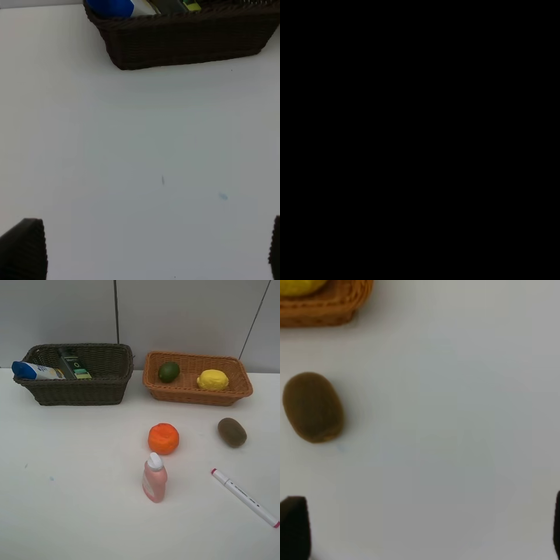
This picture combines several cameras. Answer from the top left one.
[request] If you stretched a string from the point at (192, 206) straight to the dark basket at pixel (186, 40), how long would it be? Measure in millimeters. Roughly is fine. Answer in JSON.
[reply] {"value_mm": 237}
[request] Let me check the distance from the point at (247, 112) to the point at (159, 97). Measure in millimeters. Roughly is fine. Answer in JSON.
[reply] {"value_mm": 124}
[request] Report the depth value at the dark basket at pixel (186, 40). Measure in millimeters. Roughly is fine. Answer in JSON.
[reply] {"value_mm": 503}
